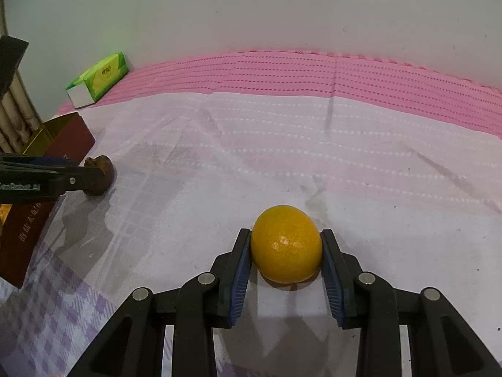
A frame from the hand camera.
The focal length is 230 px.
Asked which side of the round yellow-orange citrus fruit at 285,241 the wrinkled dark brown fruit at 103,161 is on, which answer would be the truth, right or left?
left
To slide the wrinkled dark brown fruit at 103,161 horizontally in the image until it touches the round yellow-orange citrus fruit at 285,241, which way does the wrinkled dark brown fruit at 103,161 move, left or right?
right
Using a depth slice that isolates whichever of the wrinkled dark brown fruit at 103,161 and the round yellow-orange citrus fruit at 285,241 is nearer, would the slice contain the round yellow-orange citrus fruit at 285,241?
yes
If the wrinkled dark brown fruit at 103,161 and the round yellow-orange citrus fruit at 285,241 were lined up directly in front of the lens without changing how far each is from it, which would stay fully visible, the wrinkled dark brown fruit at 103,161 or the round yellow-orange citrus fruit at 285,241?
the round yellow-orange citrus fruit
